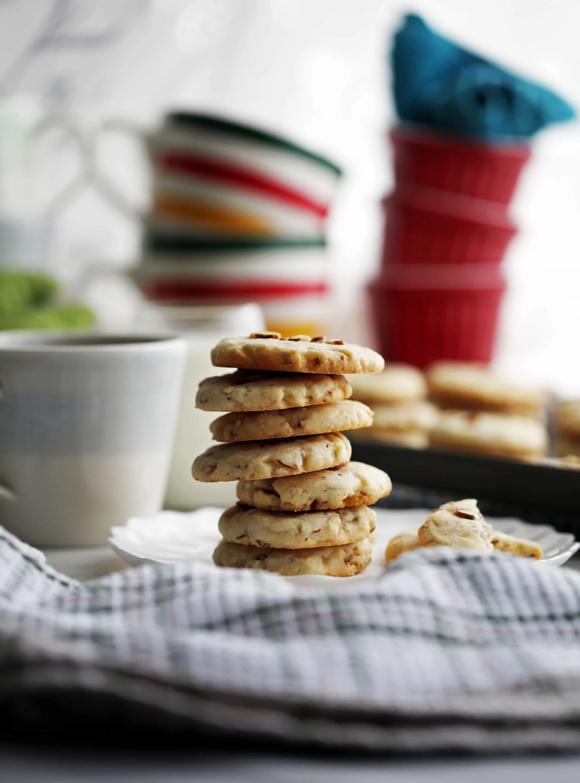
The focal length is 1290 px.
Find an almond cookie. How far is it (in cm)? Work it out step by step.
Pixel: (295, 355)
Opposite edges: (213, 351), (383, 360)
Apparent span = √((383 - 213)² + (360 - 351)²) = 170 px
True span ≈ 6.1 cm
Distance = focal length × true span / apparent span = 1290 × 6.1 / 170 = 46.3 cm
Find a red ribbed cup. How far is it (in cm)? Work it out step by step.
Pixel: (457, 164)
Opposite edges: (393, 151), (518, 175)
Apparent span = √((518 - 393)² + (175 - 151)²) = 127 px
True span ≈ 8.4 cm
Distance = focal length × true span / apparent span = 1290 × 8.4 / 127 = 85.3 cm
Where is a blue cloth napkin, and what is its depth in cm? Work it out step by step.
Pixel: (465, 89)
Opposite edges: (391, 58), (570, 119)
Apparent span = √((570 - 391)² + (119 - 58)²) = 189 px
True span ≈ 12.1 cm
Distance = focal length × true span / apparent span = 1290 × 12.1 / 189 = 82.6 cm
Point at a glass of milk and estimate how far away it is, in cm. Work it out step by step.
Pixel: (195, 371)
Opposite edges: (191, 509), (203, 305)
Apparent span = √((203 - 191)² + (509 - 305)²) = 204 px
True span ≈ 8.8 cm
Distance = focal length × true span / apparent span = 1290 × 8.8 / 204 = 55.6 cm
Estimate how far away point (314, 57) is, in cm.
104.1
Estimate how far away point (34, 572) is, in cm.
43.8
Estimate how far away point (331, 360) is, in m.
0.46
